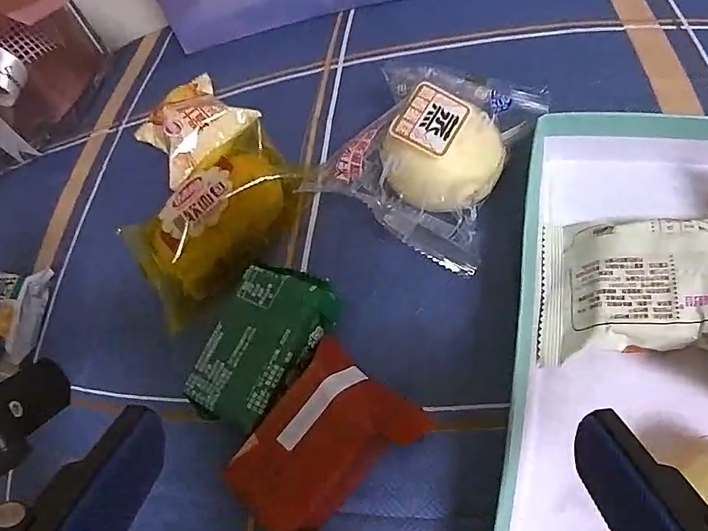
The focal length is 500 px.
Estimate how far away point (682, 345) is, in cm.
15.7
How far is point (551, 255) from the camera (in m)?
0.20
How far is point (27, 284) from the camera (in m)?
0.28
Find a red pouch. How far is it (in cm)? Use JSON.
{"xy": [337, 418], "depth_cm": 17.9}
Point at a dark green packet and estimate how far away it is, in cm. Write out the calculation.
Position in the image: (269, 327)
Endpoints: (208, 413), (306, 274)
Size in pixels = sqrt((306 - 208)**2 + (413 - 274)**2) = 170 px
True size ~ 7.5 cm
Depth = focal length * true size / size in pixels = 500 * 7.5 / 170 = 22.1 cm
